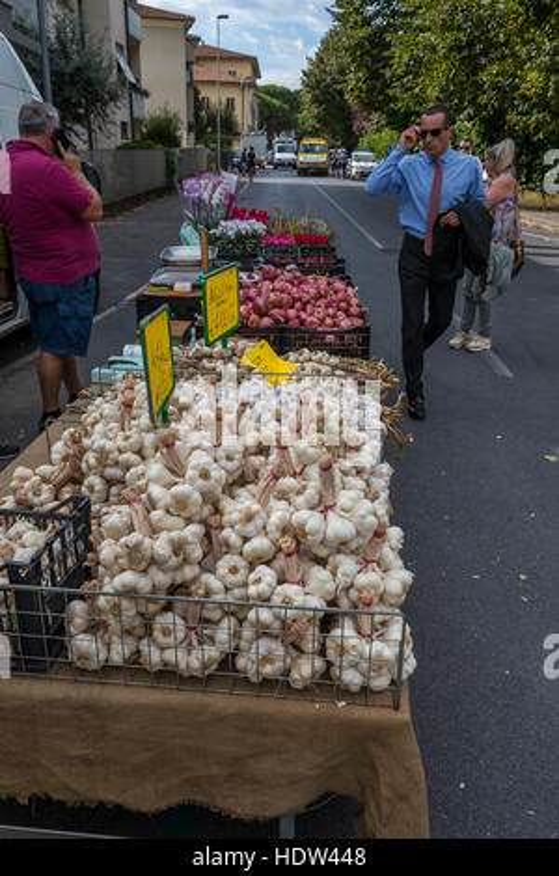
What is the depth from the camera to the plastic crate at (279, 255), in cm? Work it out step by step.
Edge pixels: (262, 255), (297, 255)
Actual span parallel to the image plane ≈ 34.4 cm
Apparent span = 297 - 262 = 35 px
Focal length ≈ 740 px
Distance = focal length * actual span / apparent span = 740 * 34.4 / 35 = 727.3 cm
